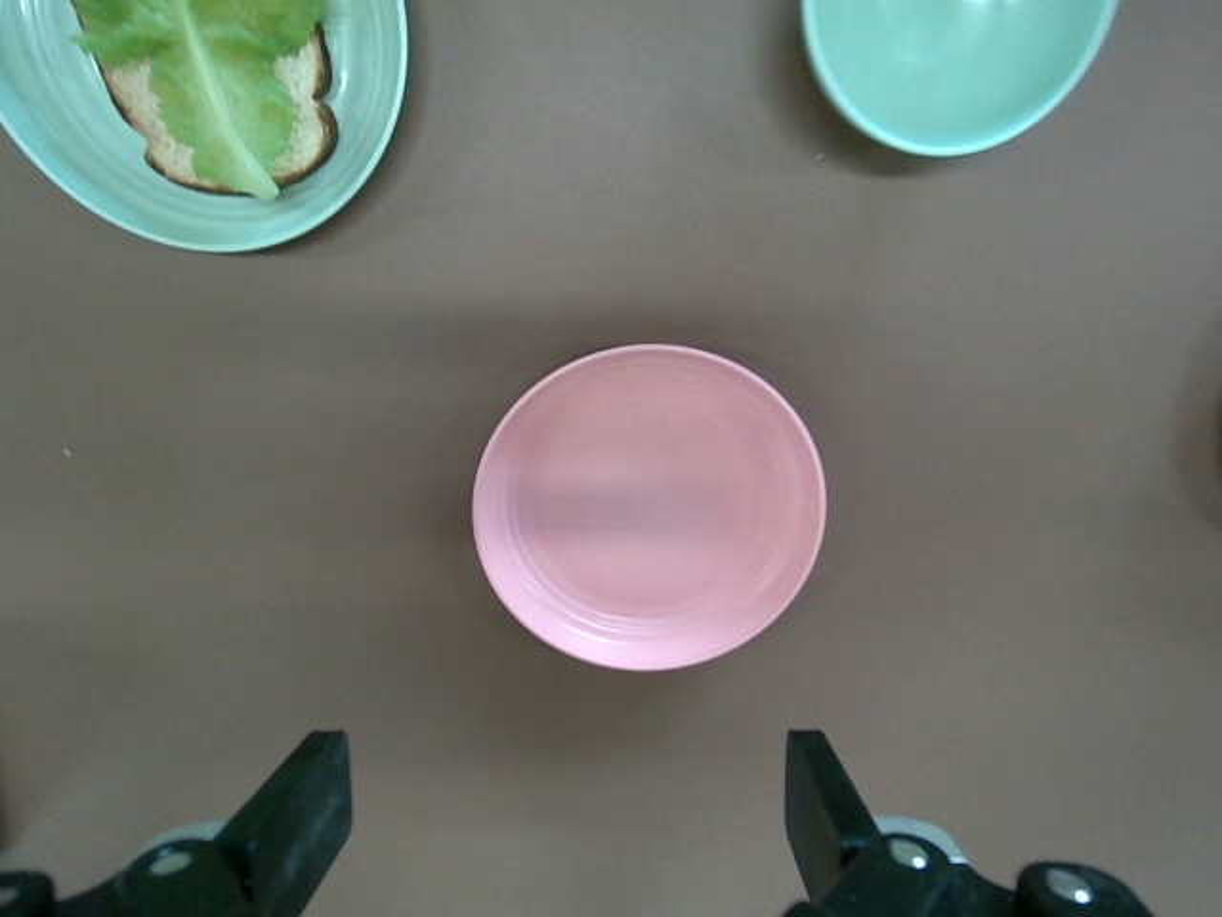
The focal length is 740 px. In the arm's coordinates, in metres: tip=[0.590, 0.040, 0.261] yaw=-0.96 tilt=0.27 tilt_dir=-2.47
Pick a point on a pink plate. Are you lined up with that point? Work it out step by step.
Pink plate: at (652, 497)
Going straight down, the gripper lands at: (589, 406)
Gap right in the image ≈ 0.035 m
Gap up in the image ≈ -0.056 m
Image right, in the arm's axes = (cos(yaw), sin(yaw)) = (cos(-0.96), sin(-0.96)) = (0.574, -0.819)
Image up, in the arm's axes = (-sin(yaw), cos(yaw)) = (0.819, 0.574)
Move = gap right * image right + gap up * image up = 0.035 * (0.574, -0.819) + (-0.056) * (0.819, 0.574) = (-0.026, -0.061) m
New position = tip + move = (0.590, 0.040) + (-0.026, -0.061) = (0.564, -0.021) m
Distance to move = sqrt((-0.026)^2 + (-0.061)^2) = 0.066 m
Lined up (within 0.02 m)? 0.066 >= 0.02, so no
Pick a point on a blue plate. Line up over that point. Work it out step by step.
Blue plate: at (58, 109)
Going straight down, the gripper lands at: (589, 406)
Gap right in the image ≈ -0.248 m
Gap up in the image ≈ 0.157 m
Image right, in the arm's axes = (cos(yaw), sin(yaw)) = (cos(-0.96), sin(-0.96)) = (0.574, -0.819)
Image up, in the arm's axes = (-sin(yaw), cos(yaw)) = (0.819, 0.574)
Move = gap right * image right + gap up * image up = -0.248 * (0.574, -0.819) + 0.157 * (0.819, 0.574) = (-0.014, 0.293) m
New position = tip + move = (0.590, 0.040) + (-0.014, 0.293) = (0.576, 0.333) m
Distance to move = sqrt((-0.014)^2 + 0.293^2) = 0.293 m
Already lined up (within 0.02 m)? 0.293 >= 0.02, so no
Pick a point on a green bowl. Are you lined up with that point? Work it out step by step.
Green bowl: at (940, 77)
Going straight down, the gripper lands at: (589, 406)
Gap right in the image ≈ 0.176 m
Gap up in the image ≈ 0.165 m
Image right, in the arm's axes = (cos(yaw), sin(yaw)) = (cos(-0.96), sin(-0.96)) = (0.574, -0.819)
Image up, in the arm's axes = (-sin(yaw), cos(yaw)) = (0.819, 0.574)
Move = gap right * image right + gap up * image up = 0.176 * (0.574, -0.819) + 0.165 * (0.819, 0.574) = (0.236, -0.049) m
New position = tip + move = (0.590, 0.040) + (0.236, -0.049) = (0.826, -0.009) m
Distance to move = sqrt(0.236^2 + (-0.049)^2) = 0.241 m
Lined up (within 0.02 m)? 0.241 >= 0.02, so no
